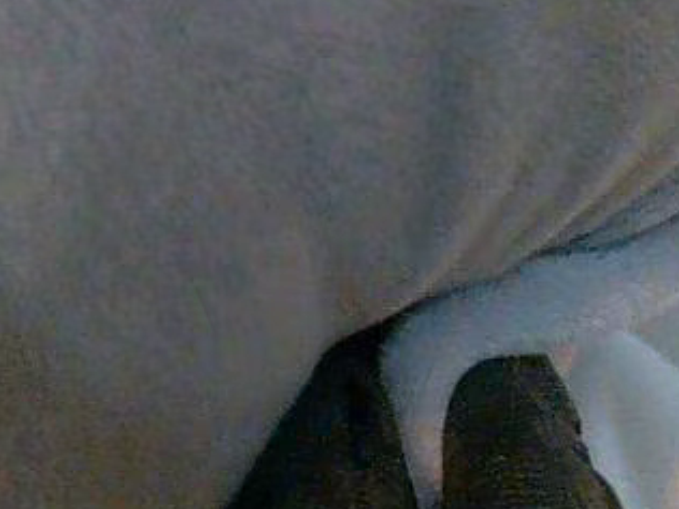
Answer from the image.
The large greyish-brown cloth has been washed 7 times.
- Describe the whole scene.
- A dim, blurry close-up shows a large greyish-brown surface that looks like soft cloth, with creases running toward the right. Below it, a paler bluish-white strip of material curves down between two dark shapes at the bottom edge. Another pale area is visible in the lower right corner.
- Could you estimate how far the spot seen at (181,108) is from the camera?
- Close to 5.8 centimeters.
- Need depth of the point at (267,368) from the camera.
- Estimated at 6.8 centimeters.
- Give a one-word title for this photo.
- Folds
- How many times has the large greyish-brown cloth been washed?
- 7 times
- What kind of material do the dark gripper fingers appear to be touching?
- Pale, soft fabric
